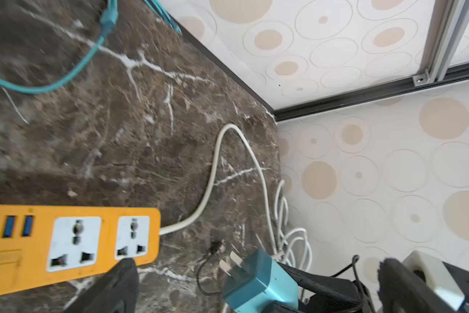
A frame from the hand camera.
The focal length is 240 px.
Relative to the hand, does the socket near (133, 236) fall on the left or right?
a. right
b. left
b
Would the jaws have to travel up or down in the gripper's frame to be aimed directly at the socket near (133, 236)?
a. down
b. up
a
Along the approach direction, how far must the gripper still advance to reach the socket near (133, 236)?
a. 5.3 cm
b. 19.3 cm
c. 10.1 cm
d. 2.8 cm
c
